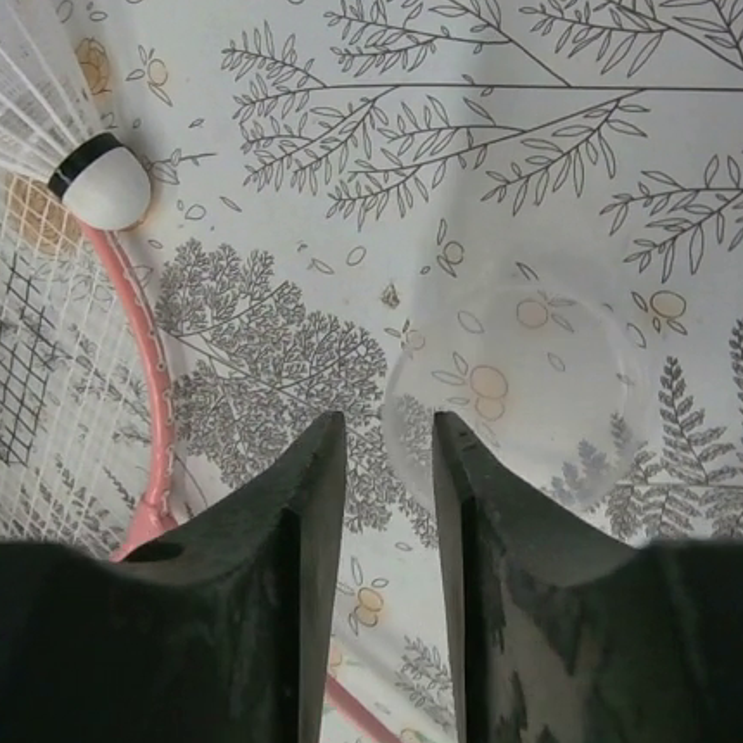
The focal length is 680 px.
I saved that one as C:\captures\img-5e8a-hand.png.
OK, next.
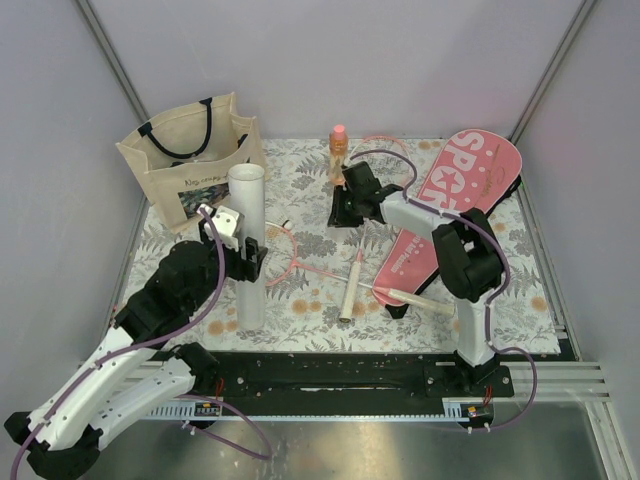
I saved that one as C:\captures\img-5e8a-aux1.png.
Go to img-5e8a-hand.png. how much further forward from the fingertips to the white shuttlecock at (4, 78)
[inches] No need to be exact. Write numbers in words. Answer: Four inches.
